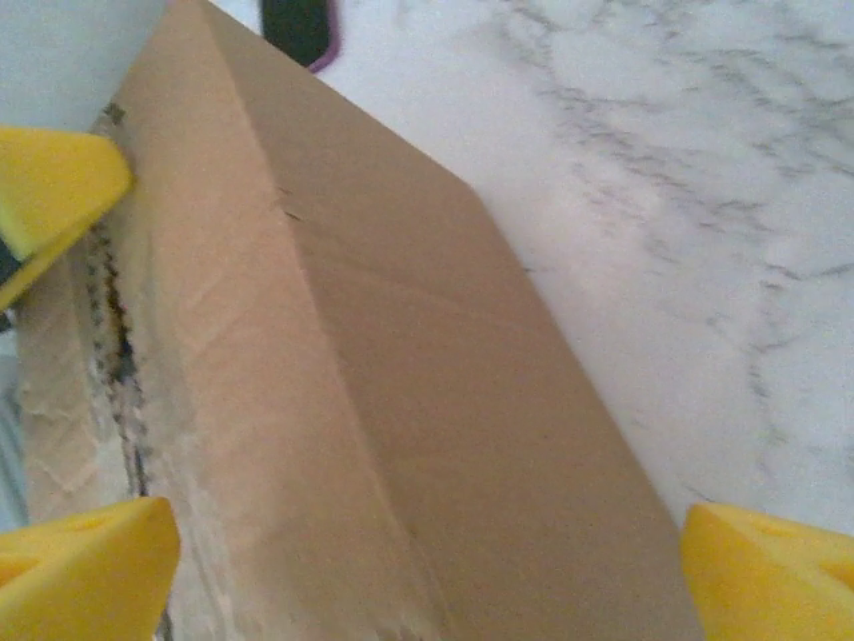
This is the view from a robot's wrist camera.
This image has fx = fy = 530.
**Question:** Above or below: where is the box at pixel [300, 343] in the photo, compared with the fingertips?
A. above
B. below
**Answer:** A.

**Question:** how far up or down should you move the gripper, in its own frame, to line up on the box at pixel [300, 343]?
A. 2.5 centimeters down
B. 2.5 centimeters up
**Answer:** B.

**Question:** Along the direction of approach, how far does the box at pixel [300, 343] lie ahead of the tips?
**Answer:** 2.3 centimeters

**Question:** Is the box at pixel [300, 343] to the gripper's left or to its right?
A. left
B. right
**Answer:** A.

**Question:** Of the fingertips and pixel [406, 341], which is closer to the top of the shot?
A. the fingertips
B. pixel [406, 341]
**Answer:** B.

